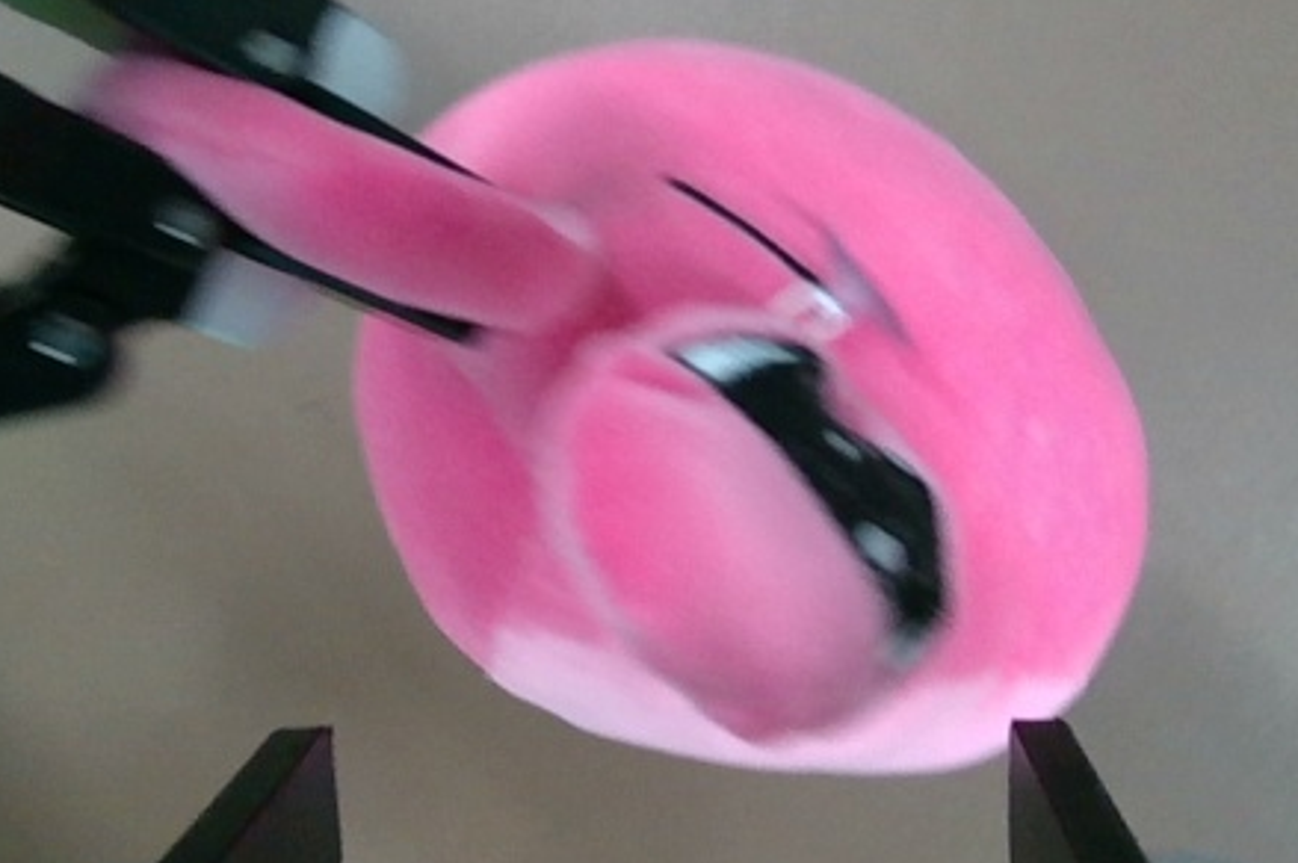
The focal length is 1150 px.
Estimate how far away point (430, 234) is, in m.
0.175
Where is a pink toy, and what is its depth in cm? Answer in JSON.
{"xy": [773, 477], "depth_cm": 18.7}
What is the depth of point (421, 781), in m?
0.616
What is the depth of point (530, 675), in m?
0.220
